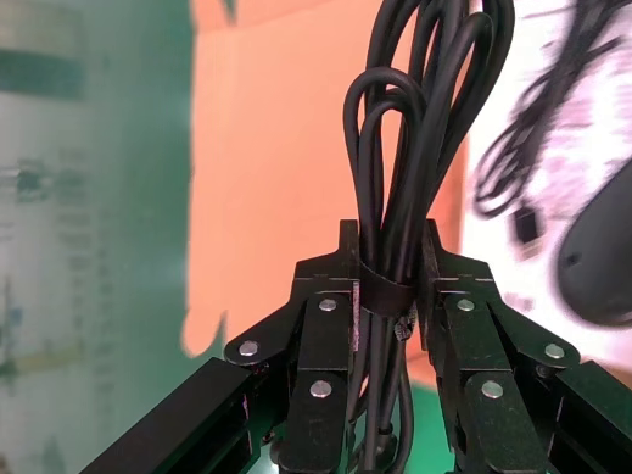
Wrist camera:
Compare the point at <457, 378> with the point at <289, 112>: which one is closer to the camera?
The point at <457, 378>.
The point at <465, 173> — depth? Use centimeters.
Approximately 31.7 cm.
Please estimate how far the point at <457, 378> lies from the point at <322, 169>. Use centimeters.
Approximately 31.4 cm.
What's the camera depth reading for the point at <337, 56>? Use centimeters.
Approximately 38.7 cm.
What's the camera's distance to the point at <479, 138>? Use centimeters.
Approximately 31.0 cm.
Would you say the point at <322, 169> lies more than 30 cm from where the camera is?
Yes.
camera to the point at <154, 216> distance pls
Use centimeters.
Approximately 64.9 cm.
